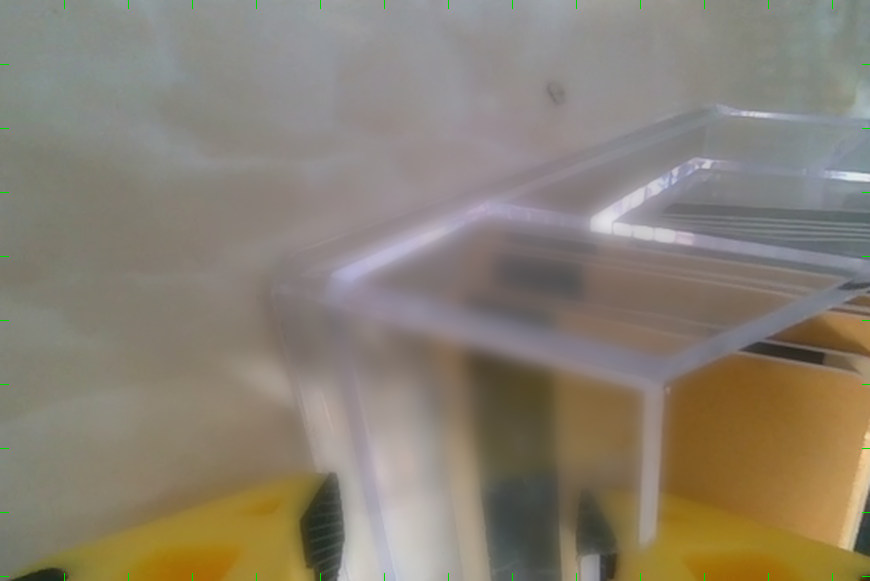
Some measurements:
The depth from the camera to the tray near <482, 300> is 74 millimetres.
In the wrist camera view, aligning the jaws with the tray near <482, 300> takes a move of 2 millimetres right and 36 millimetres up.
